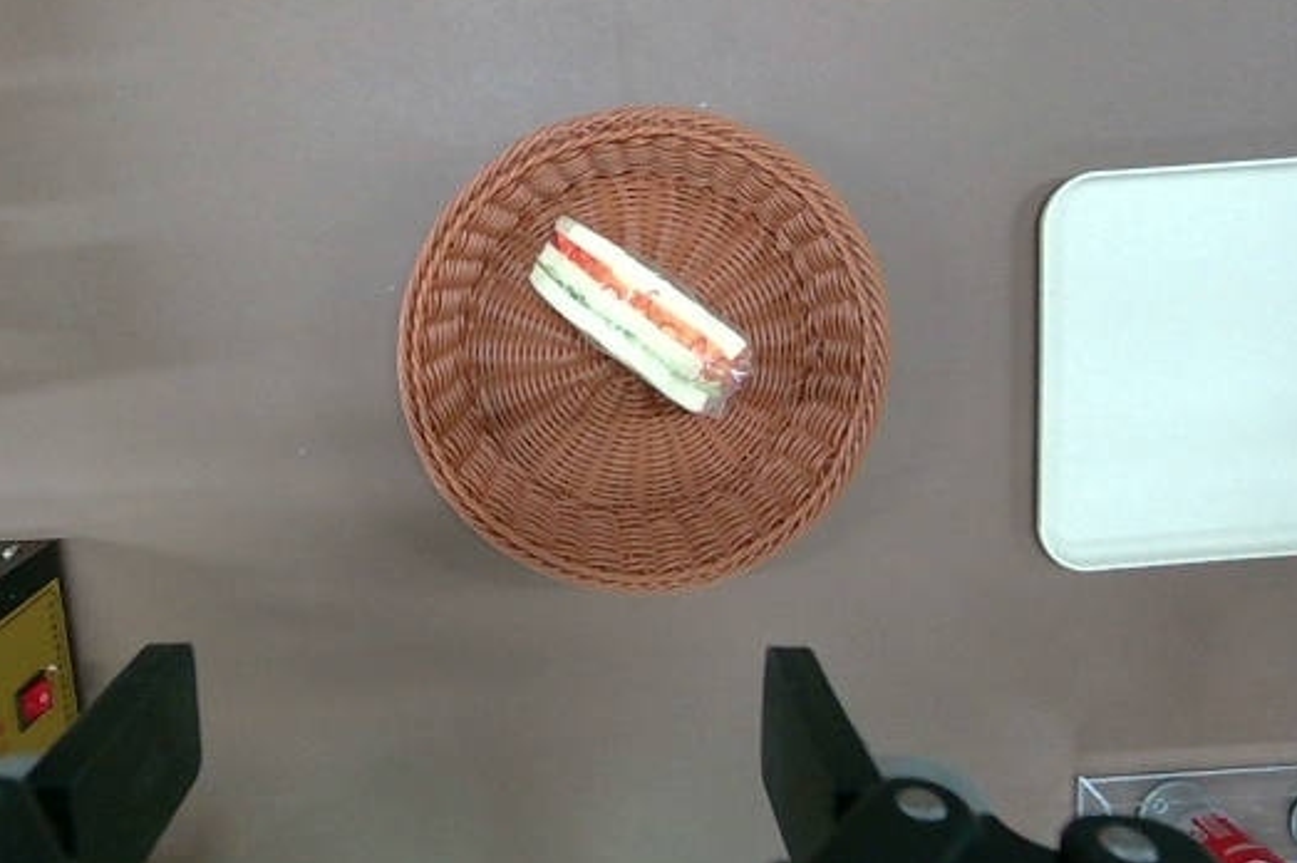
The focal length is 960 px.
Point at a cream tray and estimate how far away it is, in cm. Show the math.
Pixel: (1196, 368)
Edges: (1190, 167), (1190, 564)
Apparent size = 564 − 167 = 397 px
Physical size ≈ 26.6 cm
Depth = focal length × physical size / apparent size = 960 × 26.6 / 397 = 64.3 cm
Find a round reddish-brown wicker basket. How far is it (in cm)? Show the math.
Pixel: (479, 412)
Edges: (398, 348), (889, 348)
Apparent size = 889 − 398 = 491 px
Physical size ≈ 29.1 cm
Depth = focal length × physical size / apparent size = 960 × 29.1 / 491 = 56.9 cm
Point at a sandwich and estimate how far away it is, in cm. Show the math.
Pixel: (641, 321)
Edges: (611, 352), (666, 279)
Apparent size = √((666 − 611)² + (352 − 279)²) = 91 px
Physical size ≈ 5.0 cm
Depth = focal length × physical size / apparent size = 960 × 5.0 / 91 = 52.7 cm
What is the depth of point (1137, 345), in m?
0.63
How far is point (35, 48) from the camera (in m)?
0.59
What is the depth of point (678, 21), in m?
0.59
